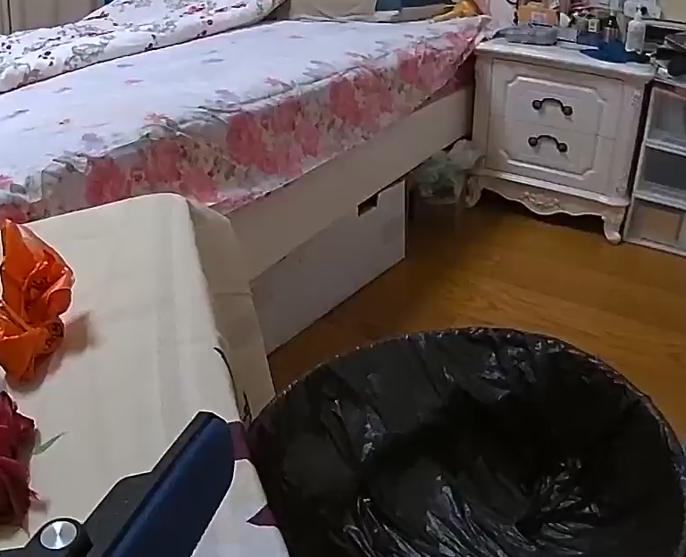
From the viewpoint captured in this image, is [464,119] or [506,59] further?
[464,119]

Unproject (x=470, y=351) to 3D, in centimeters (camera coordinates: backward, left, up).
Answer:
(-39.8, -9.3, -5.4)

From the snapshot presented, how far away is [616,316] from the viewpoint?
49.78 inches

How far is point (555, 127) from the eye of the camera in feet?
4.921

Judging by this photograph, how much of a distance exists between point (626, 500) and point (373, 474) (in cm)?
17.5

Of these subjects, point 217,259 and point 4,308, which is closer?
point 4,308

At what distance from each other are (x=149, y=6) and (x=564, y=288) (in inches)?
78.68

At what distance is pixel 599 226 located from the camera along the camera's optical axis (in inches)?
64.86

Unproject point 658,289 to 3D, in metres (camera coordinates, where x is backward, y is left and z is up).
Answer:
(-1.344, -0.865, -0.035)

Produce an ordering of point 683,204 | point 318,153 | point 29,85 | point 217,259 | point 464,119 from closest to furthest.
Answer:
point 217,259, point 318,153, point 29,85, point 683,204, point 464,119

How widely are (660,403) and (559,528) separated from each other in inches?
32.95

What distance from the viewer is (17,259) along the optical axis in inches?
11.24

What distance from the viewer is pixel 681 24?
1402 millimetres

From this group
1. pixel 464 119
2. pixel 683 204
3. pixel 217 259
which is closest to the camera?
pixel 217 259

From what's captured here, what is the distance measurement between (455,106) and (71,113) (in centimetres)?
111.4

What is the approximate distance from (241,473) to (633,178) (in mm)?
1588

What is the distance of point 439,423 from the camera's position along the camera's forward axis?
38.1 cm

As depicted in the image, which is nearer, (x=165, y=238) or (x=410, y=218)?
(x=165, y=238)

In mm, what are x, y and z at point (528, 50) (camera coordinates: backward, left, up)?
(-1451, -521, 674)

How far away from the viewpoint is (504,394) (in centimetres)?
38.4

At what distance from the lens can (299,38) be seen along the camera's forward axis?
55.63 inches

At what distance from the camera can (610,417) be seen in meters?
0.339

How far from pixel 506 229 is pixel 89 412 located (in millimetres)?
1553
